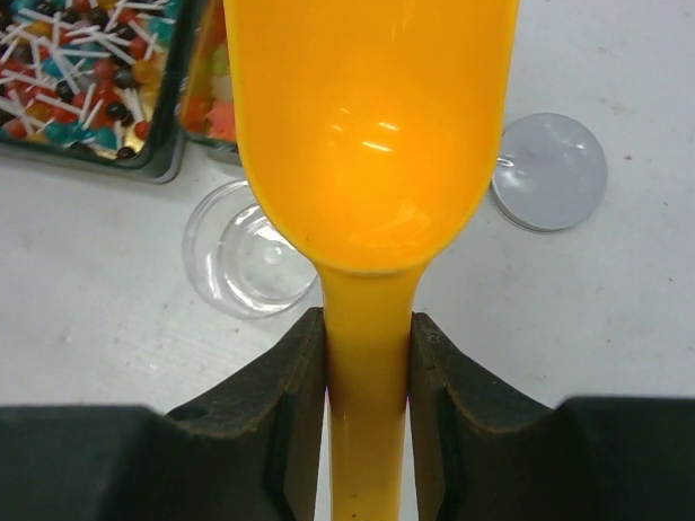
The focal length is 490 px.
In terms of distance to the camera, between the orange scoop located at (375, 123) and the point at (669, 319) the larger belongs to the point at (669, 319).
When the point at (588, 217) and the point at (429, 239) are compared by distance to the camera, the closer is the point at (429, 239).
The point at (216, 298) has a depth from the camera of 34.0 cm.
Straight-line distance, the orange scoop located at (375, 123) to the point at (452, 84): 1.8 cm.
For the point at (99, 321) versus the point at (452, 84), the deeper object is the point at (99, 321).
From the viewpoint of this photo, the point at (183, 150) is 34.7 cm away.
